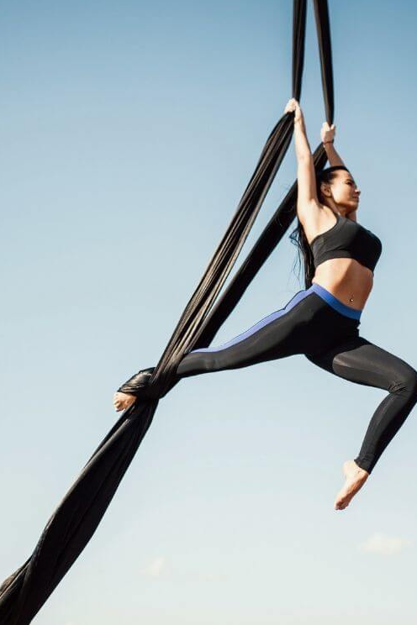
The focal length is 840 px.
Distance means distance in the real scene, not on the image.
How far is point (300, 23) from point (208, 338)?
5.61 ft

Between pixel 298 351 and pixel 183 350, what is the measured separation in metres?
0.57

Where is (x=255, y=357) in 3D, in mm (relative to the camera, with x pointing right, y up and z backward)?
(222, -213, -3991)

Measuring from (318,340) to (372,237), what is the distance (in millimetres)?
611

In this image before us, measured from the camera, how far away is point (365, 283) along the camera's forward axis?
4081 mm

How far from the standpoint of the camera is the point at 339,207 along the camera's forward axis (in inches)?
174

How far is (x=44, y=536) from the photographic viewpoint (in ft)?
12.7

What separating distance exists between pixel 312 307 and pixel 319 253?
31 centimetres

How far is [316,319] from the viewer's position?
397 cm

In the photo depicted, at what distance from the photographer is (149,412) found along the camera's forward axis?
420 cm

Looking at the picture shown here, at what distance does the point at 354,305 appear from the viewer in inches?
159

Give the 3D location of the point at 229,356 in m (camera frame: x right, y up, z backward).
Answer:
(0.10, -0.21, -4.04)

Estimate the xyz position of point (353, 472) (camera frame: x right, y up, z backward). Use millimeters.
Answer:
(646, -713, -3740)

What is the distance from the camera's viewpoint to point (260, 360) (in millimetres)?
4008

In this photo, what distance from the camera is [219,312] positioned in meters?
4.34

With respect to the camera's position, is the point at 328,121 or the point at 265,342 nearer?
the point at 265,342

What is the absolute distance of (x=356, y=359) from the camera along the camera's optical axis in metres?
3.96

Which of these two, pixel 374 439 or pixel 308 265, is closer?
pixel 374 439

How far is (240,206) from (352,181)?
0.61 m

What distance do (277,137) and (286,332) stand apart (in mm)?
1155
